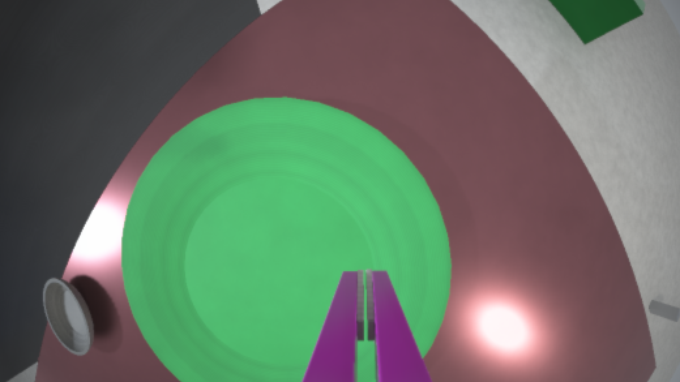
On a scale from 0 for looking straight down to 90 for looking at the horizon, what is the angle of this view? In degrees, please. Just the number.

3

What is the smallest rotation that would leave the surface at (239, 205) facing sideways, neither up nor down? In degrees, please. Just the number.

90

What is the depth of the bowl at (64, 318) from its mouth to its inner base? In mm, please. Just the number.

18

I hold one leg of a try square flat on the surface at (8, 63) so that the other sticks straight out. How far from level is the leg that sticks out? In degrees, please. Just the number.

0

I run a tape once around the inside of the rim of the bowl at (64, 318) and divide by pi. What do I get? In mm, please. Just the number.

74

